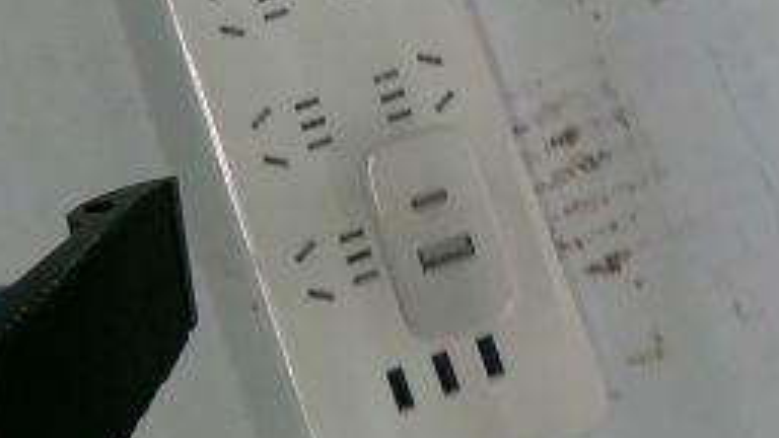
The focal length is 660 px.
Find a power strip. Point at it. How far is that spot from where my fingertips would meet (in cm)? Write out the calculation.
Where the fingertips would meet: pixel (483, 199), depth: about 11.2 cm
Power strip: pixel (442, 366), depth: about 19.3 cm
Ahead = object depth - fingertip depth = 19.3 - 11.2 = 8.1 cm
Right of the fingertips: about -0.5 cm
Down from the fingertips: about 5.4 cm
Straight-line distance = sqrt(ahead^2 + right^2 + down^2) = sqrt(8.1^2 + (-0.5)^2 + 5.4^2) = 9.7 cm
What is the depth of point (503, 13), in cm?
23.2
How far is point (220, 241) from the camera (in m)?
0.22
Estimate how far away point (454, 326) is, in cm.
19.4
